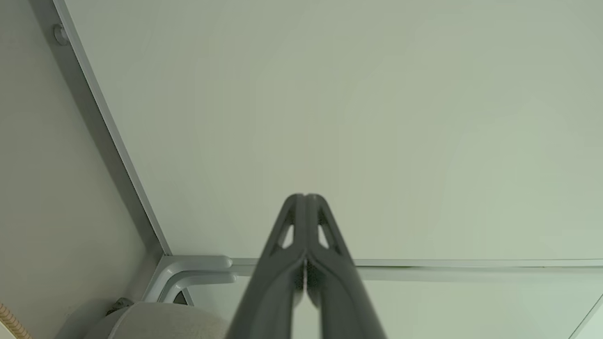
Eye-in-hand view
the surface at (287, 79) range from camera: 59.1 centimeters
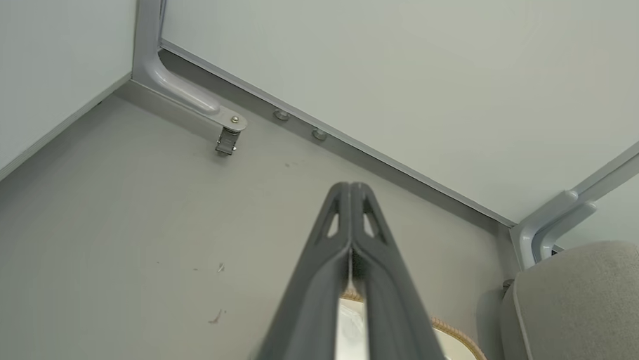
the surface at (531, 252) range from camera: 80.8 centimeters
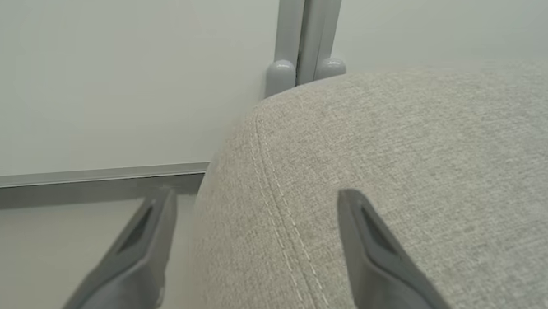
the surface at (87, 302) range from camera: 6.9 centimeters
